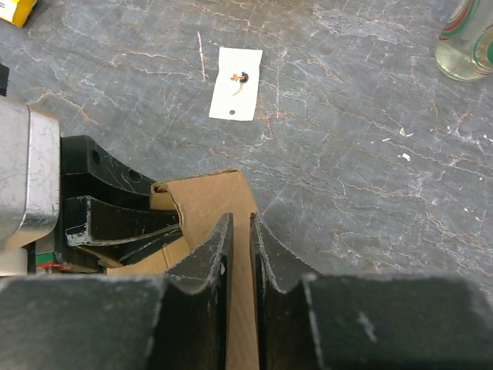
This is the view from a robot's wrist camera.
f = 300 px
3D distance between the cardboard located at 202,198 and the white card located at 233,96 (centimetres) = 17
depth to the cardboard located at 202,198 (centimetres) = 17
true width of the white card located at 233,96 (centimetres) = 4
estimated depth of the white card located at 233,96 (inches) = 12
